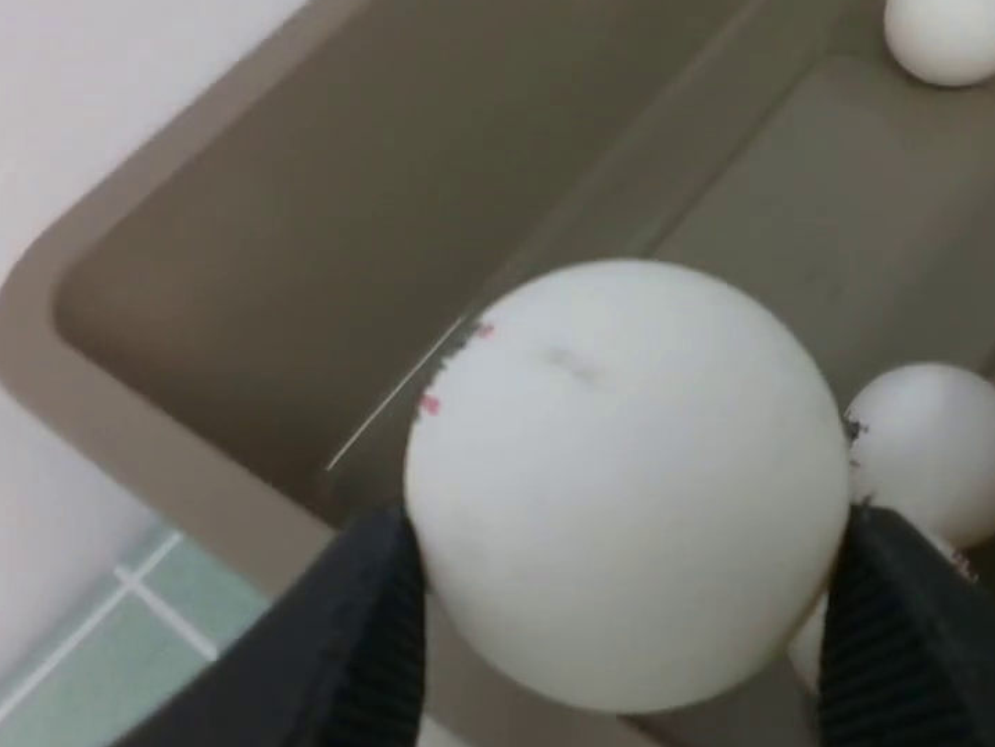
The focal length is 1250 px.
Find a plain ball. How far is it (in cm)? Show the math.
Location: (627, 464)
Edge pixels: (502, 672), (751, 299)
Size in pixels = √((751 − 502)² + (672 − 299)²) = 448 px
Real size ≈ 4.0 cm
Depth = focal length × real size / size in pixels = 1250 × 4.0 / 448 = 11.2 cm
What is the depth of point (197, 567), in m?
0.337
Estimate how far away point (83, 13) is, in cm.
28.8
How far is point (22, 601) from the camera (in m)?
0.334
